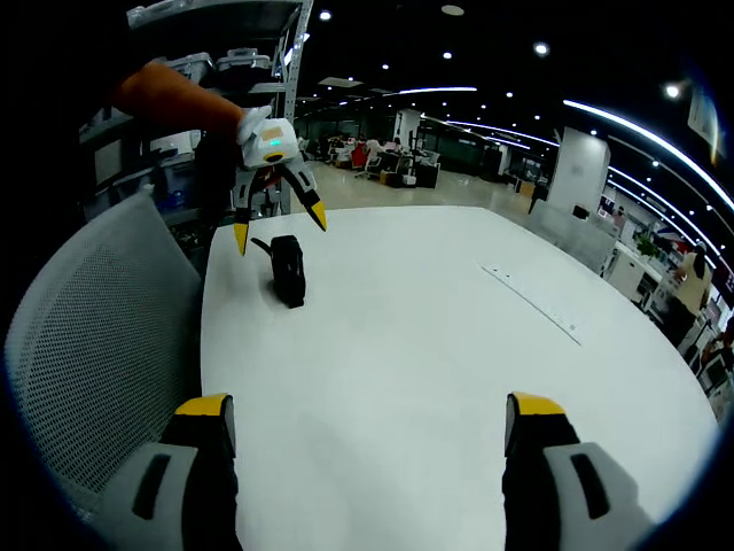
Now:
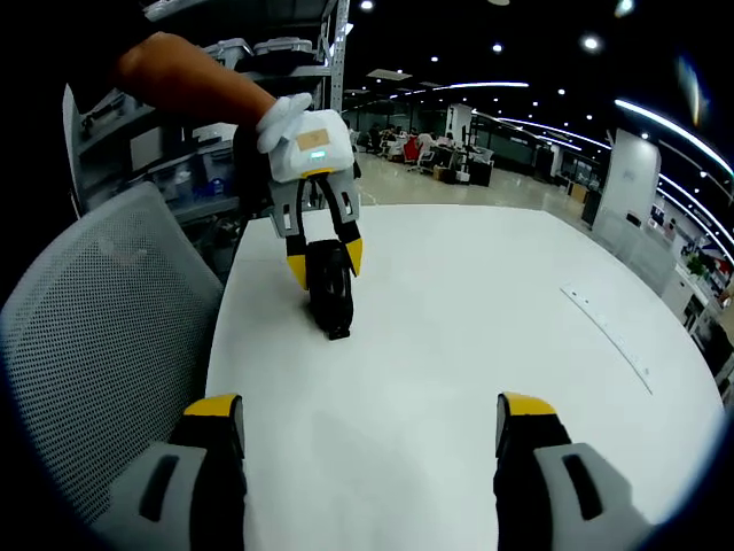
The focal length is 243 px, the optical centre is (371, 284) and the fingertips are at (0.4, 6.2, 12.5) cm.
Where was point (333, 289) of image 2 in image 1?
[290, 268]
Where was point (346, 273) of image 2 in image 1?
[300, 258]
